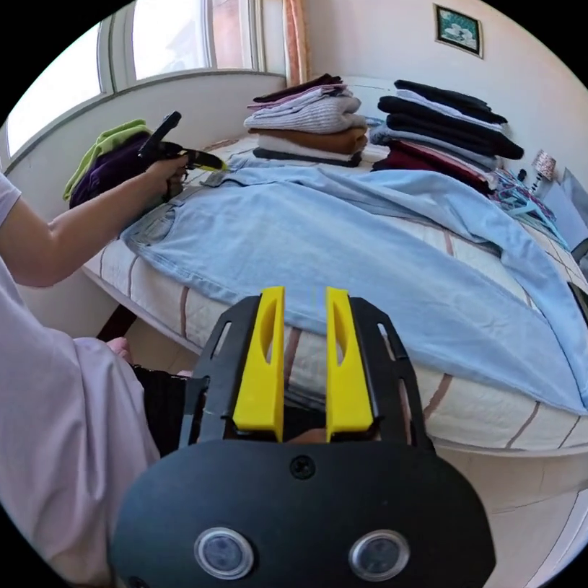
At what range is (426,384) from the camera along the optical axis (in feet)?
0.65

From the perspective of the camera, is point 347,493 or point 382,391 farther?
point 382,391

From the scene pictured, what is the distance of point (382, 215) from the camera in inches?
14.17

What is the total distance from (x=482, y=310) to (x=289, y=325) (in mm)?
281

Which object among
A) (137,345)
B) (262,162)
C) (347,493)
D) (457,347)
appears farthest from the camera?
(137,345)

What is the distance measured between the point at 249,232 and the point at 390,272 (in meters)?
0.23

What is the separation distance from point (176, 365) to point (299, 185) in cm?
95.9

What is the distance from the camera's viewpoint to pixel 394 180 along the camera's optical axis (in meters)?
0.39

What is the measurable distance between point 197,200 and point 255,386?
17.70 inches

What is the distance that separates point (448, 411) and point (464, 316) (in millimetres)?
131

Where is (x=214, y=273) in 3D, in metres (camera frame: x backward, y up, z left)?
(-0.310, 0.034, 0.126)

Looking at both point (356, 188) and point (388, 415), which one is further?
point (356, 188)

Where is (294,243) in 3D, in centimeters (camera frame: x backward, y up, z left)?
(-31.2, 7.9, -0.1)

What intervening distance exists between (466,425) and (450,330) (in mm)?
148

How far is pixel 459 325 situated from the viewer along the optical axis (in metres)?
0.20

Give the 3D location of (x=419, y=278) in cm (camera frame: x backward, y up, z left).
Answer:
(-25.6, 2.7, -17.9)

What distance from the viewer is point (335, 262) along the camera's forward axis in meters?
0.28

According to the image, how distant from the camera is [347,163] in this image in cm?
58.5

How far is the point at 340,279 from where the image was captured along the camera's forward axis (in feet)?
0.86

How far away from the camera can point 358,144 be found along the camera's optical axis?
575 mm

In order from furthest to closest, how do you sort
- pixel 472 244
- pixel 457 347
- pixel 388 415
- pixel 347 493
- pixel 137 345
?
pixel 137 345, pixel 472 244, pixel 457 347, pixel 388 415, pixel 347 493

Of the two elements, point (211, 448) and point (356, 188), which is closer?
point (211, 448)

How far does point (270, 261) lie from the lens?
30.2 centimetres
